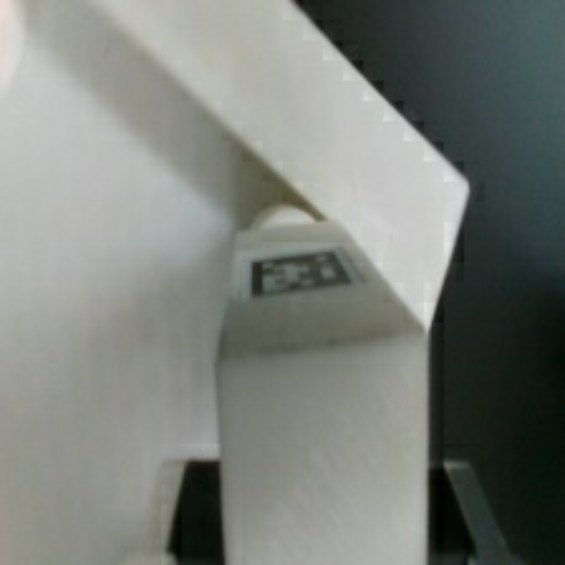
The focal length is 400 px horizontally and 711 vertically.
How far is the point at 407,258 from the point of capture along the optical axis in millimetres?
130

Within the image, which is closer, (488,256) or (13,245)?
(13,245)

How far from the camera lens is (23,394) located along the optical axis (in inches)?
5.71

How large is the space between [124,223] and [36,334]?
39mm

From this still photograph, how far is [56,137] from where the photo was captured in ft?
0.455

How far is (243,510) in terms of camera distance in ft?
0.225

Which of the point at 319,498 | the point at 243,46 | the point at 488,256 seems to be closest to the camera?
the point at 319,498

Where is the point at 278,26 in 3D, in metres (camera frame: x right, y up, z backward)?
(-0.002, 0.042, -0.118)

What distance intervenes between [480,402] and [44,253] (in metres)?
0.175

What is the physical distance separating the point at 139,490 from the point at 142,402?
20 mm

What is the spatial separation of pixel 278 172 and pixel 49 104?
8.2 centimetres

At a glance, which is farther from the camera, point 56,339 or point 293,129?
point 56,339

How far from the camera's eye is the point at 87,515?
152 millimetres

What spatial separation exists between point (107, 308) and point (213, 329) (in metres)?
0.038

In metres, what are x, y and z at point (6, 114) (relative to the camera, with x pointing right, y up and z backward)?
(-0.096, 0.031, -0.136)

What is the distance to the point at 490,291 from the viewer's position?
0.168 m

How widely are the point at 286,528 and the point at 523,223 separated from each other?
144mm

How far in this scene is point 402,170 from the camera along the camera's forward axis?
0.127m

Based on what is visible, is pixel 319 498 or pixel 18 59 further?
pixel 18 59

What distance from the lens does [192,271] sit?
0.489ft

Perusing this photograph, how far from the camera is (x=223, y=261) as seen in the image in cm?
15.0

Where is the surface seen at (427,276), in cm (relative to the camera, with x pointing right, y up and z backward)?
(4.7, 0.0, -13.2)

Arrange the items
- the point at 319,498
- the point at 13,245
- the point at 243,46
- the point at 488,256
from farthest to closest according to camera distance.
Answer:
the point at 488,256 > the point at 13,245 > the point at 243,46 > the point at 319,498
